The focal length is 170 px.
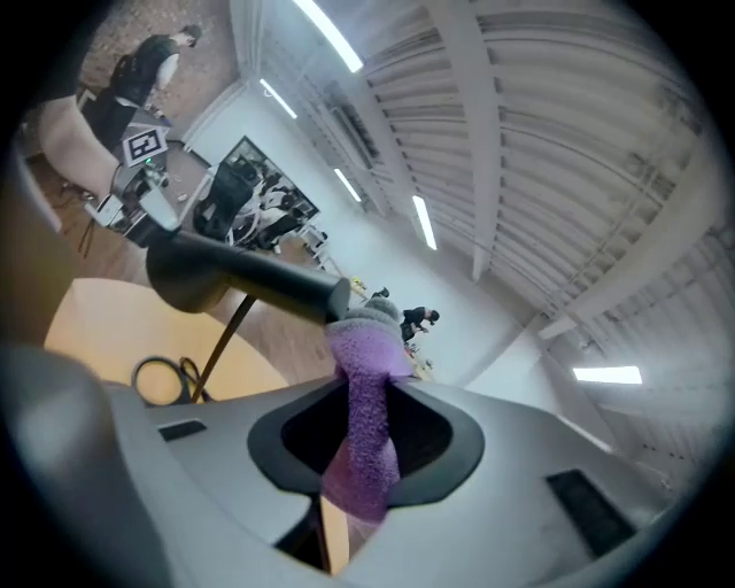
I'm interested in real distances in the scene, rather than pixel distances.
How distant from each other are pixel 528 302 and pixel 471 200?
2.121 meters

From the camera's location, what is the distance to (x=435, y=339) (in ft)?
10.142

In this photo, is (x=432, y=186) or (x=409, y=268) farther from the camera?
(x=409, y=268)

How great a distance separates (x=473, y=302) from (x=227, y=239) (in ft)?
12.729

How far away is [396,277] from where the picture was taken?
4019mm

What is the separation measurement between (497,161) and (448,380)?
3.259 metres

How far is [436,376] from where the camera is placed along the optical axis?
111.26 inches

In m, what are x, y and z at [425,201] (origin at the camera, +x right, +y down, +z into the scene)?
(0.777, -1.204, 2.150)

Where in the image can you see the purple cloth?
[365,369]

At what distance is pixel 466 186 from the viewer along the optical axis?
198.4 cm

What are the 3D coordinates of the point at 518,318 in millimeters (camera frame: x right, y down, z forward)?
(2675, 526, 2484)

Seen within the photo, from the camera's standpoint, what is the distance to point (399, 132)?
2076 mm

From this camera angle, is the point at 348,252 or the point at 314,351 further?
the point at 348,252

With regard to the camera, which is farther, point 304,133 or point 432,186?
point 304,133

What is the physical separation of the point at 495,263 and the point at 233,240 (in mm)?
3937

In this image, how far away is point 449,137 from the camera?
1.530 m

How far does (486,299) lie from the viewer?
289.7 centimetres

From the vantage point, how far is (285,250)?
3993 mm
